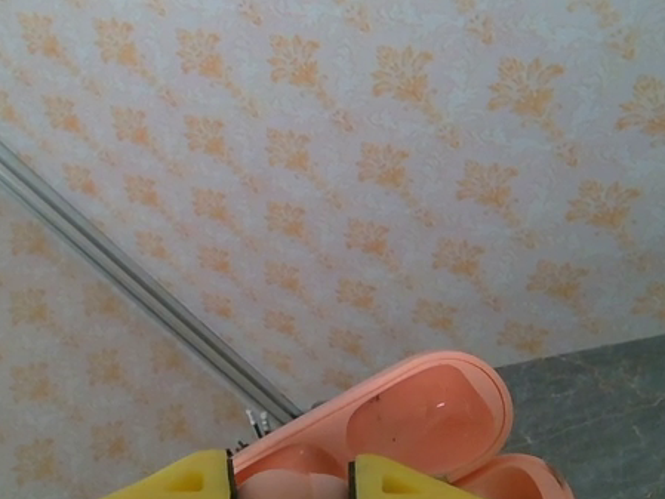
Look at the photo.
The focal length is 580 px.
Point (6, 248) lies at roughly 709 mm from the camera.
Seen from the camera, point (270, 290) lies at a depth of 736 mm.
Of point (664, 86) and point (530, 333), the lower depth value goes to point (664, 86).
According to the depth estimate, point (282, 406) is 899 mm from the camera.
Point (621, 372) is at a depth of 559 mm.
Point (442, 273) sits 611 mm from the camera.
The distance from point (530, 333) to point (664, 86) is 290 mm.
